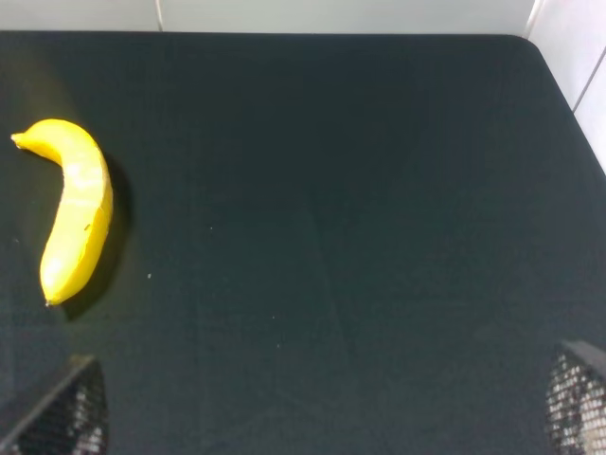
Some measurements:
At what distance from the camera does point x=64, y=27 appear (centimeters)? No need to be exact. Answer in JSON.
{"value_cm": 63}
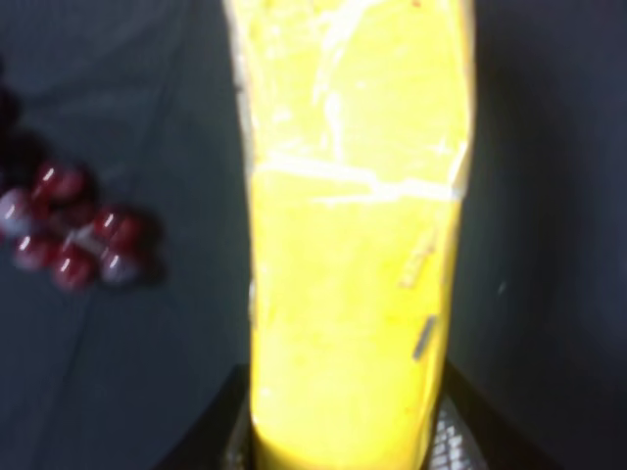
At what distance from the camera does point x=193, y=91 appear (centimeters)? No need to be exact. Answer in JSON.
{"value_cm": 26}
